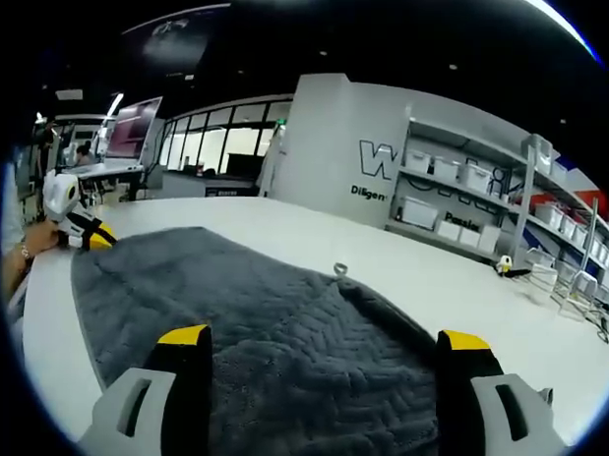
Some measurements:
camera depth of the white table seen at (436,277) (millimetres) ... 439
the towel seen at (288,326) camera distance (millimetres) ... 200
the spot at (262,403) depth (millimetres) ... 102
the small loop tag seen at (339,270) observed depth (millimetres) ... 348
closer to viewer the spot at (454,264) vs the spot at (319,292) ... spot at (319,292)
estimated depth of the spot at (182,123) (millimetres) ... 5127
